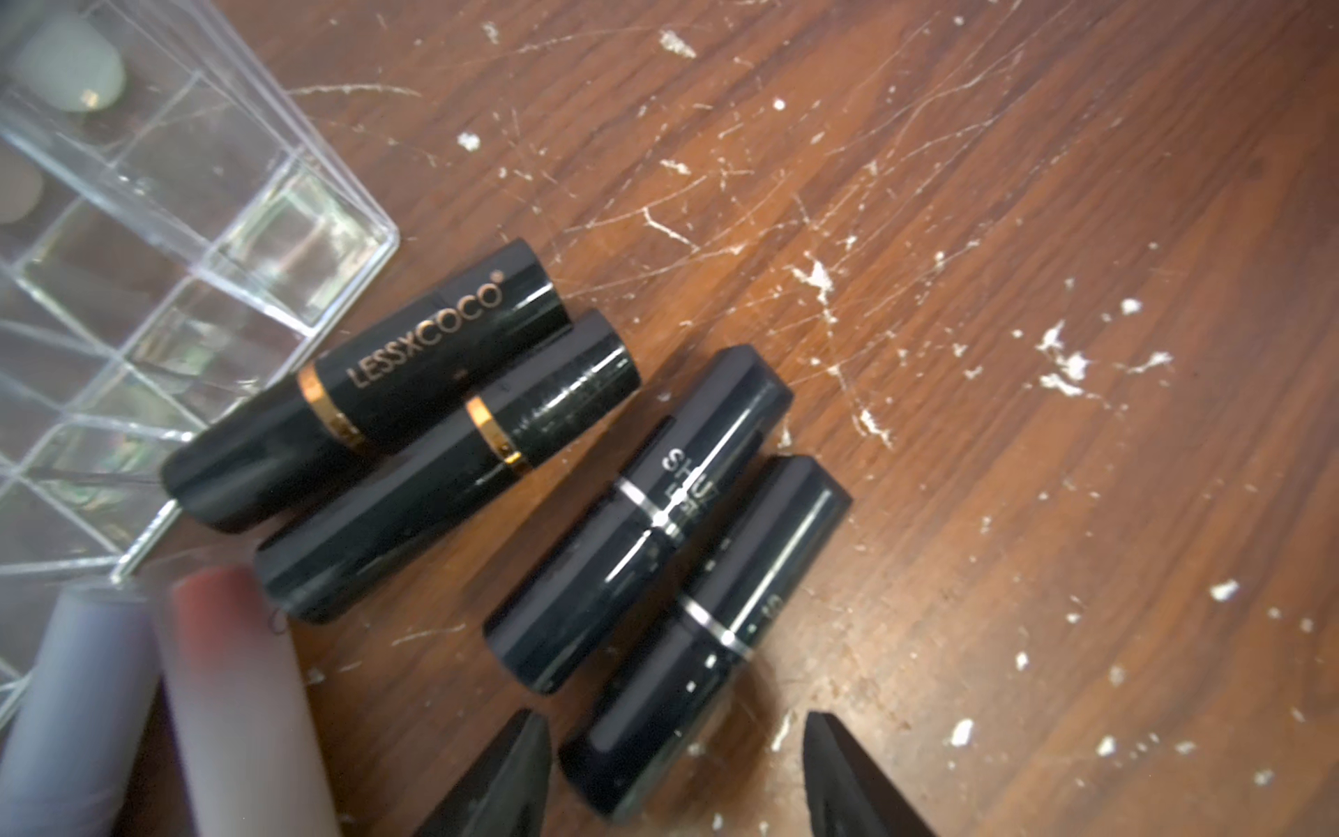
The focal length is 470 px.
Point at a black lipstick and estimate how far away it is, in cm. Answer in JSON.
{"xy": [555, 617], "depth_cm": 9.1}
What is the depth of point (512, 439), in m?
0.093
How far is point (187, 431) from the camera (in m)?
0.098
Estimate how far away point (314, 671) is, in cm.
10.2
